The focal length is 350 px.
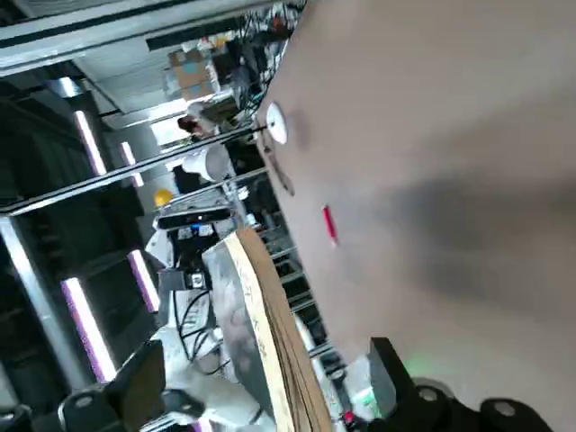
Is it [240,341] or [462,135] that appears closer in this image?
[240,341]

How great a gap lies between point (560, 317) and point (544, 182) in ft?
0.476

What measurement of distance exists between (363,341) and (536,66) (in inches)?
39.80

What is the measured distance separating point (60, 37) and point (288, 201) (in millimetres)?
1067

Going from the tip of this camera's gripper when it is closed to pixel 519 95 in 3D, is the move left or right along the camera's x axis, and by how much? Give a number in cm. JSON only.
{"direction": "right", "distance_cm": 21.3}

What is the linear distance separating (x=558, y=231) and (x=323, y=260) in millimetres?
979

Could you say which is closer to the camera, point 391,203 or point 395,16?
point 395,16

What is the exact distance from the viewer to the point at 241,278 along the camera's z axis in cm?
26.8

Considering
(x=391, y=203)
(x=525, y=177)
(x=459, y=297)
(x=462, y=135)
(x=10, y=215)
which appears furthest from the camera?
(x=10, y=215)

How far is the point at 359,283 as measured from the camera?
3.145 ft

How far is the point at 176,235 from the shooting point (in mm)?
539

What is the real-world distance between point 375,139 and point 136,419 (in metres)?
0.543

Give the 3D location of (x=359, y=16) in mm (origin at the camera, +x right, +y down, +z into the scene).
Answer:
(101, -289, 498)

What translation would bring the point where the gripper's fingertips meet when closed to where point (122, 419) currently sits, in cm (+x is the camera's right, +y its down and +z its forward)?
(-4.3, 0.8, -4.9)

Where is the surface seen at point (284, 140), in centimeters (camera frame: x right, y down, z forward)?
(-1.4, -25.3, 115.1)

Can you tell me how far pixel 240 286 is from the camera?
1.006ft

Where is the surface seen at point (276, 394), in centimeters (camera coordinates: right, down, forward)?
(-0.8, 11.5, 22.5)

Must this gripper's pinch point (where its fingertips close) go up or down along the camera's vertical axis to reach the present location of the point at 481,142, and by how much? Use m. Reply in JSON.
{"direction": "up", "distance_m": 0.134}

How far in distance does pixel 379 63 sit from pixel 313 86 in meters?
0.289

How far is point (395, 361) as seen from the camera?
0.116 meters

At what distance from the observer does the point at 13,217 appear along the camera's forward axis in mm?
1468

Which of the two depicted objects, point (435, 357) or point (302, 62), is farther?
point (302, 62)

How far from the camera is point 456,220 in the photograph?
454 millimetres

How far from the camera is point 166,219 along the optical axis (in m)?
0.535

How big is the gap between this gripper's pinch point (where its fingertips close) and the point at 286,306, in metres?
0.092

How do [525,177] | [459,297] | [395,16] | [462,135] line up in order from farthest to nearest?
[459,297] → [395,16] → [462,135] → [525,177]

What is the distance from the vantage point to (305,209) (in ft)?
4.132
